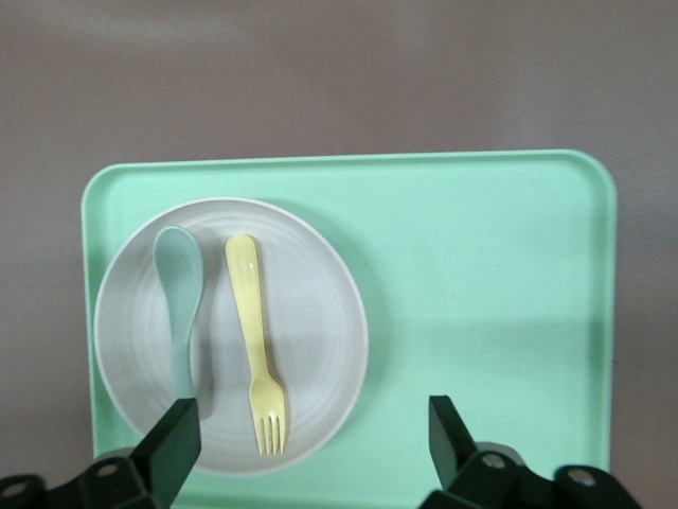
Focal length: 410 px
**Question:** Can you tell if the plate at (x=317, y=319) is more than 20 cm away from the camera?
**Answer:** Yep.

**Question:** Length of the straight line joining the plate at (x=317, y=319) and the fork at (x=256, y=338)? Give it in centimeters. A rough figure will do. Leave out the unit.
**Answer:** 5

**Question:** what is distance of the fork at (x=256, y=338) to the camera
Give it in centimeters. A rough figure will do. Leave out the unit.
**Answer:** 30

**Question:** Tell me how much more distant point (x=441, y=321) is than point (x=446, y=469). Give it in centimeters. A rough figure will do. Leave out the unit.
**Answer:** 17

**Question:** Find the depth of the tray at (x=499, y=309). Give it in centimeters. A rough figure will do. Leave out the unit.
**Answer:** 29

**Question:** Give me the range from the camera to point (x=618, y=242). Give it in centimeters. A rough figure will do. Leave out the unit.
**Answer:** 28

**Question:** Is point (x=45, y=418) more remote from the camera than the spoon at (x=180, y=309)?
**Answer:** Yep.

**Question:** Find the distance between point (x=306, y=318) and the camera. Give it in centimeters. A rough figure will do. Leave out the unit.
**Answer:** 30

